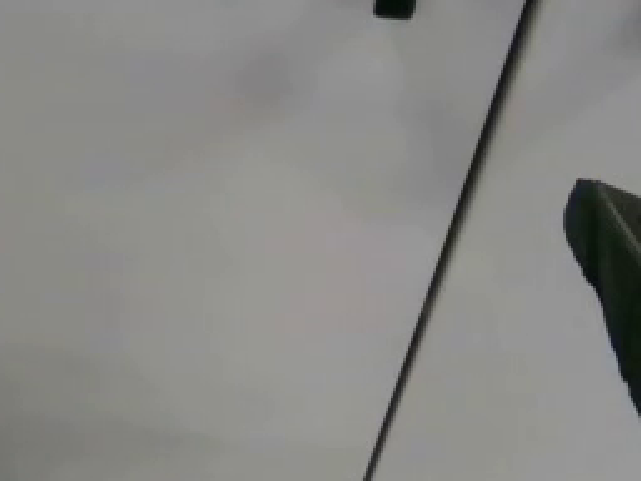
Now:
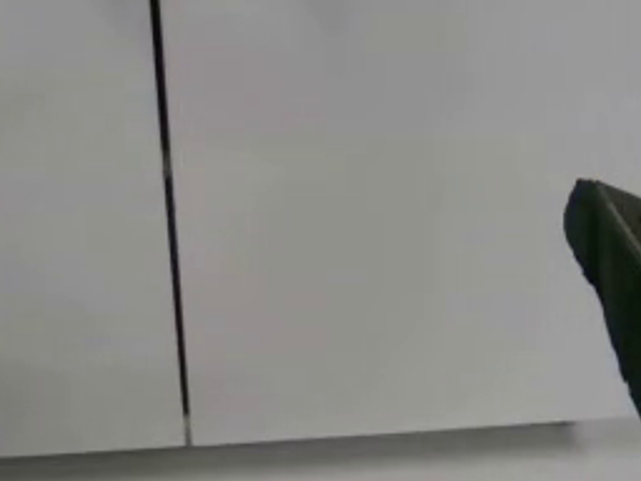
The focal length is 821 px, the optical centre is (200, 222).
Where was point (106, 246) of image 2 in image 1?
[327, 364]
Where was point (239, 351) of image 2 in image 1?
out of view
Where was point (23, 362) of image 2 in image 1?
[195, 441]
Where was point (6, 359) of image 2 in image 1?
[178, 434]
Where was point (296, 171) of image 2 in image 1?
[575, 346]
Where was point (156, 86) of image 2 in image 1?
[450, 232]
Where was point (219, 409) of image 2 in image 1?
out of view
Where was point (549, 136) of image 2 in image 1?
out of view
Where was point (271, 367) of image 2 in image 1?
out of view
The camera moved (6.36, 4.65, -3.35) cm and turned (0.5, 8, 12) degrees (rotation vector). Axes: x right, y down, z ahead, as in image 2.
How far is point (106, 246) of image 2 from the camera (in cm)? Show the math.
In image 1: (327, 364)
Lens distortion: small
Without the rotation = (327, 364) rotated by (-0.5, -8, -12) degrees = (239, 352)
Disparity in x = 239 - 106 = 133 px
Pixels from centre = 239 - 200 = 39 px
Depth = (focal length * move right - pixels from centre * move ahead) / disparity = (821 * 6.36 - 39 * (-3.35)) / 133 = (5221.56 - (-130.65)) / 133 = 5352.21 / 133 = 40.2 cm
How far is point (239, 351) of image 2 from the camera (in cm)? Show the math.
In image 1: out of view, so can't triangulate
Depth by eye ≈ 46.6 cm
